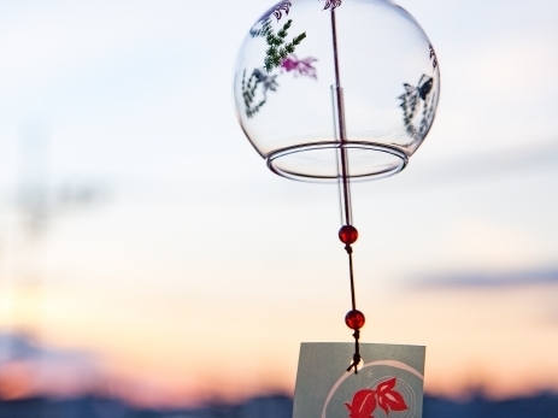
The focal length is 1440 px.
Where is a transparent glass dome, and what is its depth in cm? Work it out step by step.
Location: (313, 94)
Edge pixels: (234, 92), (439, 77)
Size in the image = √((439 - 234)² + (92 - 77)²) = 206 px
Real size ≈ 8.0 cm
Distance = focal length · real size / size in the image = 1440 · 8.0 / 206 = 55.9 cm
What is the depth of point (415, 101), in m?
0.560
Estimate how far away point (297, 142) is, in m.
0.562
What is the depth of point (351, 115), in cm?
54.9
